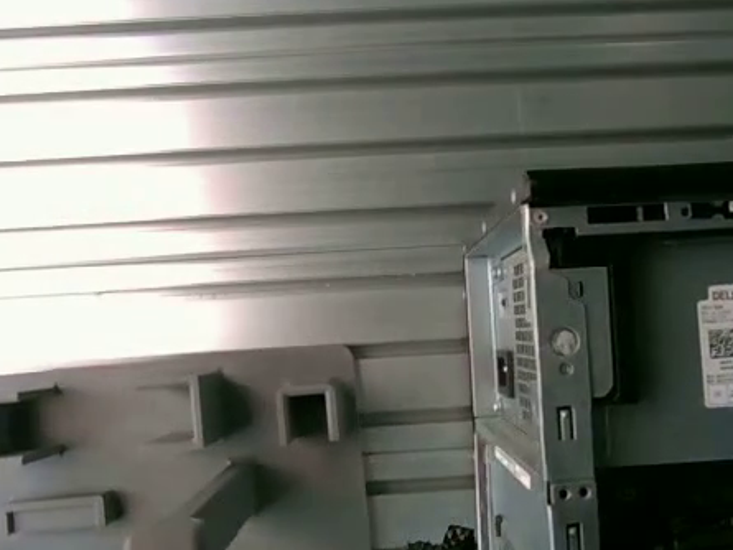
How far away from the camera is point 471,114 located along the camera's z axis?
1.275 feet

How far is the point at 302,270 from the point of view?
15.08 inches

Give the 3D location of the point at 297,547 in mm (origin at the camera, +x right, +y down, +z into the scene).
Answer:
(-39, 155, 363)

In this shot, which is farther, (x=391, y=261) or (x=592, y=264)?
(x=391, y=261)

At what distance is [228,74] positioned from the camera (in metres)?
0.395

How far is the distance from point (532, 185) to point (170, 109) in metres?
0.258

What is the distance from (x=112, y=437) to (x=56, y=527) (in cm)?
5.7

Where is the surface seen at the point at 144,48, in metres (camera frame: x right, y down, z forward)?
(-0.131, -0.133, 0.398)

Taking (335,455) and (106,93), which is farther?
(106,93)

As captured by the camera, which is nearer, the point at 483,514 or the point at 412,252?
the point at 483,514

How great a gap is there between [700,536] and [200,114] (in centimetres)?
37.5

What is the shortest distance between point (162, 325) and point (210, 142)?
0.362 ft

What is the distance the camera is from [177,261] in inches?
15.17

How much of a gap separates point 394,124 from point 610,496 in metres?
0.247

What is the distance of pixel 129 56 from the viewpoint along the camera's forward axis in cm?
39.8

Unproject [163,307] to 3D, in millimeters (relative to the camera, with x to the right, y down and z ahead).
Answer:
(-117, 19, 383)

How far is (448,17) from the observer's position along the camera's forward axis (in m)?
0.394

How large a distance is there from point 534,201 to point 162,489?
0.272 metres

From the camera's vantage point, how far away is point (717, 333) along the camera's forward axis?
22.1 cm

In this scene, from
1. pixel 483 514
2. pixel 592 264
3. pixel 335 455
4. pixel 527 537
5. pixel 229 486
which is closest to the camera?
pixel 592 264

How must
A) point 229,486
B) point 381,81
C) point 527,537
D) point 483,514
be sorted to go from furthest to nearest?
point 381,81 > point 483,514 > point 229,486 > point 527,537

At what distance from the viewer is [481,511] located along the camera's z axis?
13.74 inches

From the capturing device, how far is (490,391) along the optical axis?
1.185 ft
